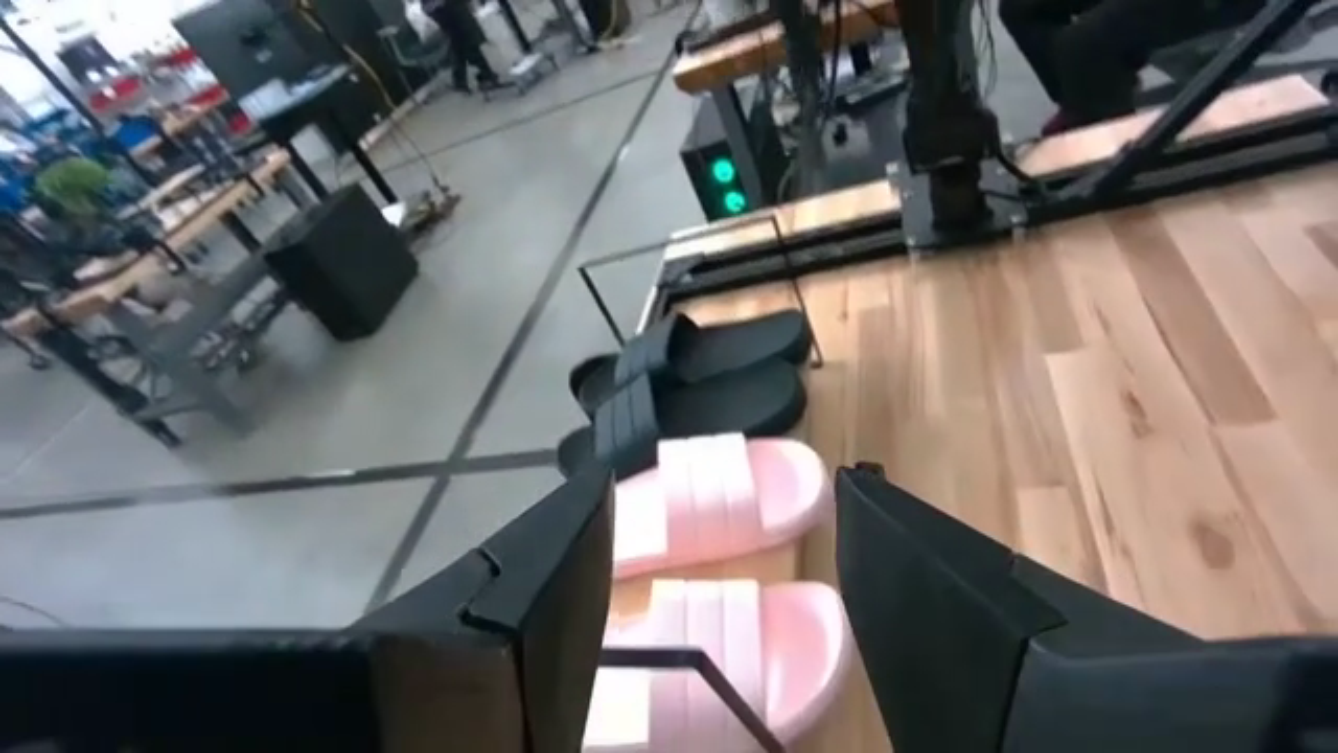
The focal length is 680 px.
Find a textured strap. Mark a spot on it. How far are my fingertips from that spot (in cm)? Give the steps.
Where the fingertips would meet: pixel (736, 501), depth ≈ 11.0 cm
Textured strap: pixel (707, 488), depth ≈ 50.9 cm
Ahead = object depth - fingertip depth = 50.9 - 11.0 = 39.9 cm
Right of the fingertips ≈ 1.6 cm
Down from the fingertips ≈ 6.0 cm
Total distance = √(ahead² + right² + down²) = √(39.9² + 1.6² + 6.0²) = 40.4 cm
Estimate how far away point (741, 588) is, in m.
0.439
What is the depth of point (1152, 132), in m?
0.647
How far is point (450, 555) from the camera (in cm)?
207.7
